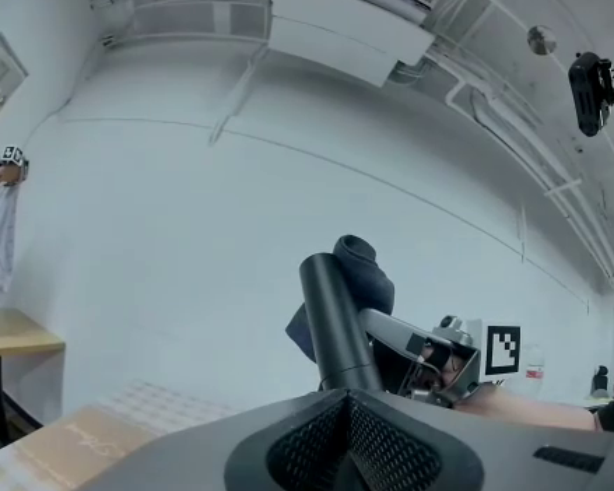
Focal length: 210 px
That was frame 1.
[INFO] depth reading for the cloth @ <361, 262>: 21cm
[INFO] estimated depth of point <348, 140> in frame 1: 137cm
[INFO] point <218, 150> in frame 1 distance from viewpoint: 120cm
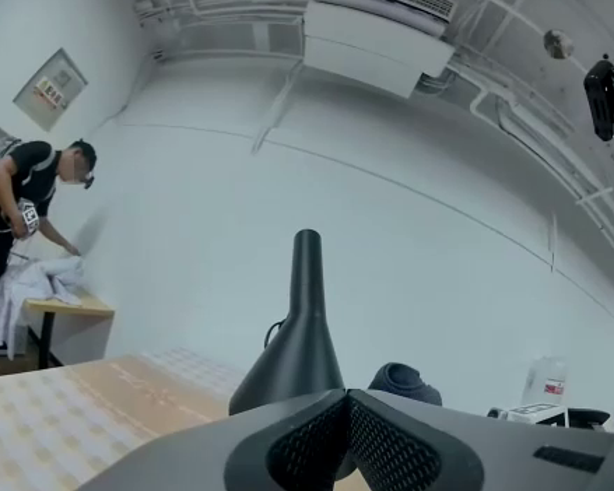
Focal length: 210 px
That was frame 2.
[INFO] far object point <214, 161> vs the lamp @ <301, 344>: Point <214, 161>
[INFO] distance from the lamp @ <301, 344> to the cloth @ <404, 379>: 11cm
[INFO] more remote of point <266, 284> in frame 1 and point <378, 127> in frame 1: Point <378, 127> in frame 1
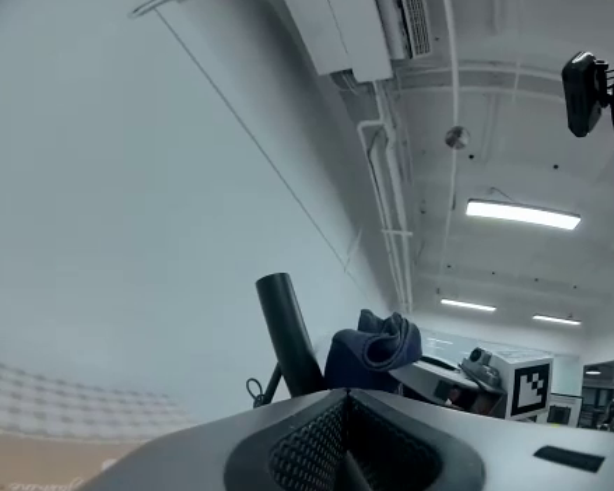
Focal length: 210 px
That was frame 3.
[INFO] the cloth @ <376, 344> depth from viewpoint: 19cm
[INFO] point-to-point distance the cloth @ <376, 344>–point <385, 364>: 2cm
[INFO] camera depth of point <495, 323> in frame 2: 102cm
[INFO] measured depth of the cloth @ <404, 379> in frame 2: 17cm
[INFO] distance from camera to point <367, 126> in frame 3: 160cm
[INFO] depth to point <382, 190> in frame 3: 206cm
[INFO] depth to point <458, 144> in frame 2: 151cm
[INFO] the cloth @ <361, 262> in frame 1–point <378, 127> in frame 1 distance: 162cm
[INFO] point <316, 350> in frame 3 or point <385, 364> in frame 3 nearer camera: Point <385, 364> in frame 3
